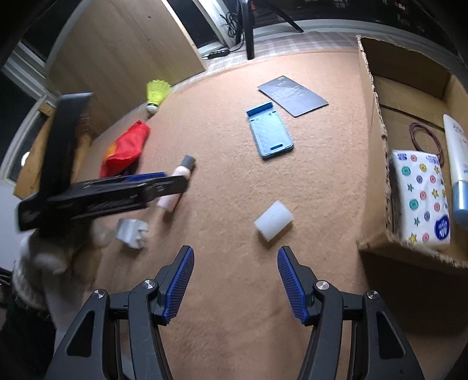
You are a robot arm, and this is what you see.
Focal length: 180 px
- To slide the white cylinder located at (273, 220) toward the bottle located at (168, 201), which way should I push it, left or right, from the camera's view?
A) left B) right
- A) left
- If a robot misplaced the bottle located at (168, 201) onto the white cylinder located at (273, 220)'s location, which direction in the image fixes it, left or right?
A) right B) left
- B) left
